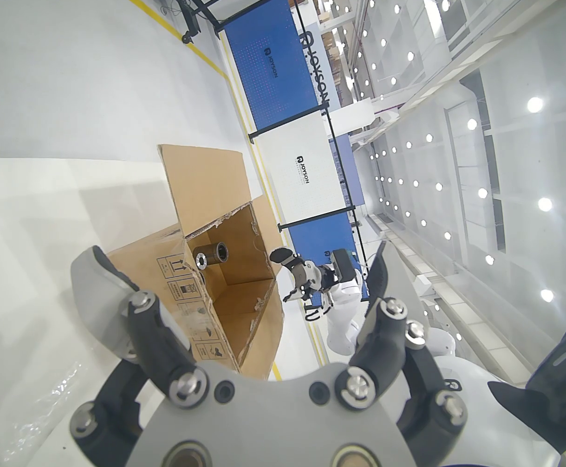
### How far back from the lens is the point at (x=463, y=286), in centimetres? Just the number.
530.4

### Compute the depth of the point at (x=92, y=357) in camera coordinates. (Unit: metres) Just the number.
0.278

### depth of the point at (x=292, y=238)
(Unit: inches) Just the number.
137.9

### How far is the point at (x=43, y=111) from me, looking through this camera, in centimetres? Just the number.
76.9

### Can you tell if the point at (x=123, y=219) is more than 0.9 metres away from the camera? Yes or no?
no

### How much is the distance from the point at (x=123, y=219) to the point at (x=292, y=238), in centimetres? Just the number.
315.4

